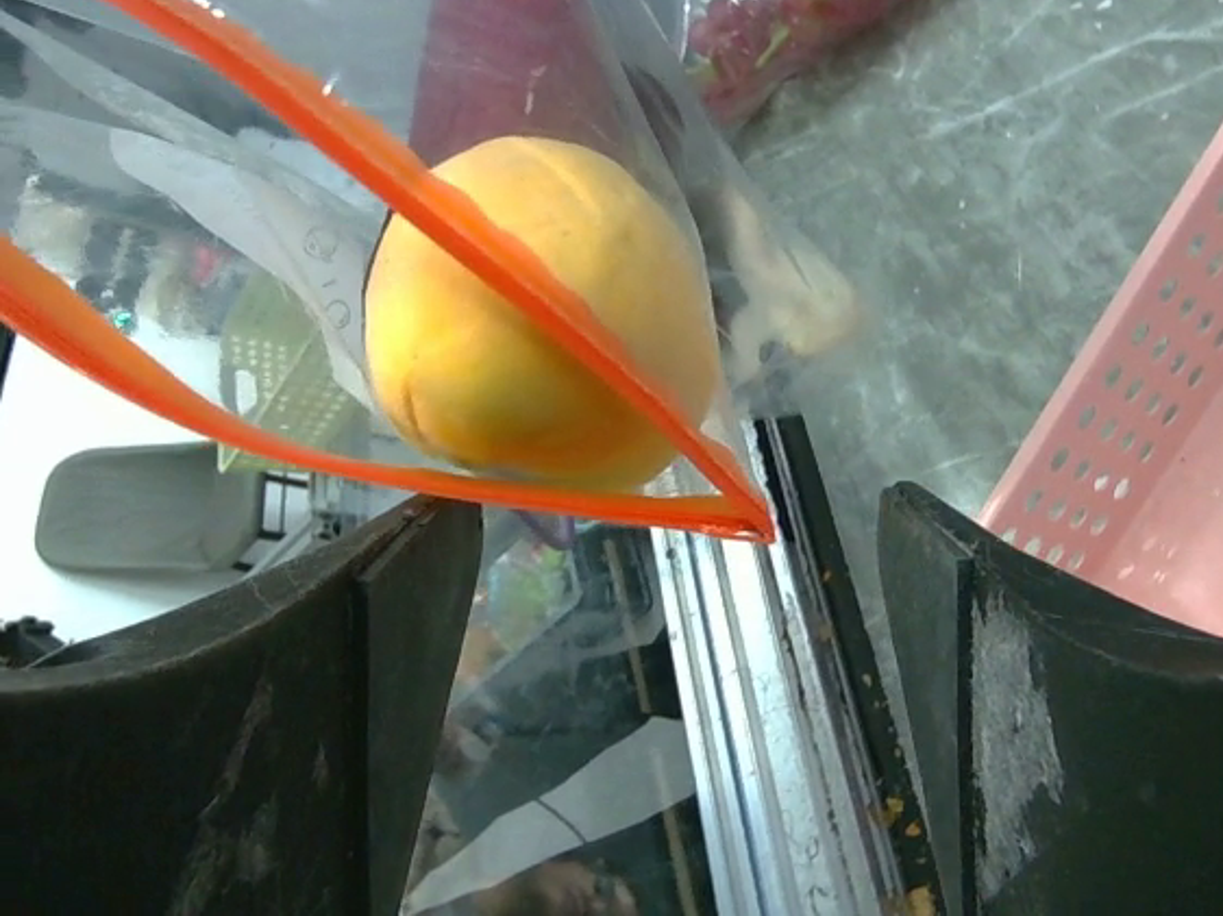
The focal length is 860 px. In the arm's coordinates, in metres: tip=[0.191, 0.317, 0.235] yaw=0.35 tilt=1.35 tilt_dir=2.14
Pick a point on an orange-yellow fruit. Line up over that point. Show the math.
Orange-yellow fruit: pixel (486, 360)
Going straight down, the gripper lands at: (1152, 606)
Error right in the picture ≈ 0.010 m, ignoring height (the point only appears left of the landing spot because of the viewpoint)
Error up in the picture ≈ 0.006 m
Picture right, in the arm's axes = (cos(yaw), sin(yaw)) = (cos(0.35), sin(0.35)) = (0.939, 0.343)
Picture up, in the arm's axes = (-sin(yaw), cos(yaw)) = (-0.343, 0.939)
Move = error right × picture right + error up × picture up = 0.010 × (0.939, 0.343) + 0.006 × (-0.343, 0.939) = (0.007, 0.009) m
Target = tip + move = (0.191, 0.317) + (0.007, 0.009) = (0.198, 0.326) m
Length of the move = √(0.007² + 0.009²) = 0.011 m
Already lined up (within 0.02 m)? 0.011 < 0.02, so yes
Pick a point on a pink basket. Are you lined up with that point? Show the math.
Pink basket: pixel (1202, 468)
Going straight down, the gripper lands at: (1152, 606)
Error right in the picture ≈ 0.026 m
Error up in the picture ≈ 0.044 m
Picture right, in the arm's axes = (cos(yaw), sin(yaw)) = (cos(0.35), sin(0.35)) = (0.939, 0.343)
Picture up, in the arm's axes = (-sin(yaw), cos(yaw)) = (-0.343, 0.939)
Move = error right × picture right + error up × picture up = 0.026 × (0.939, 0.343) + 0.044 × (-0.343, 0.939) = (0.009, 0.050) m
Target = tip + move = (0.191, 0.317) + (0.009, 0.050) = (0.200, 0.367) m
Length of the move = √(0.009² + 0.050²) = 0.051 m
Lined up (within 0.02 m)? 0.051 ≥ 0.02, so no
